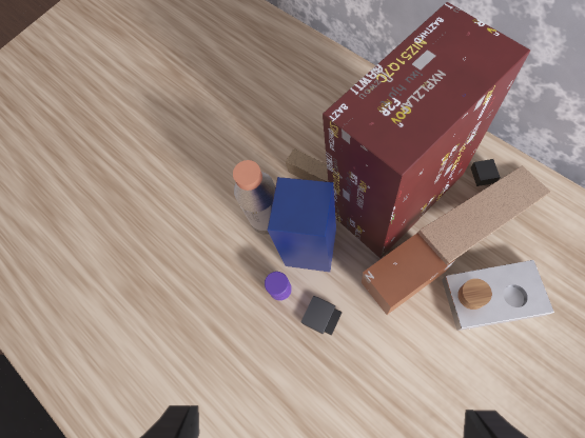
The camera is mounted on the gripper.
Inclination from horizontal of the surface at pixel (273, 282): 0 deg
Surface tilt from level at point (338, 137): 90 deg
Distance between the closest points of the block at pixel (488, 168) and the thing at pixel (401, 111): 13 millimeters
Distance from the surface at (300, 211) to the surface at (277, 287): 124 millimeters
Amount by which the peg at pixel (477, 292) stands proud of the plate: 22 millimeters
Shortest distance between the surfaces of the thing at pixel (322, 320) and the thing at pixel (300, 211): 34 millimeters
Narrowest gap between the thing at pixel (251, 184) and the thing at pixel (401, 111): 62 millimeters
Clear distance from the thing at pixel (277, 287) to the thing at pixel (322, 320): 28 millimeters
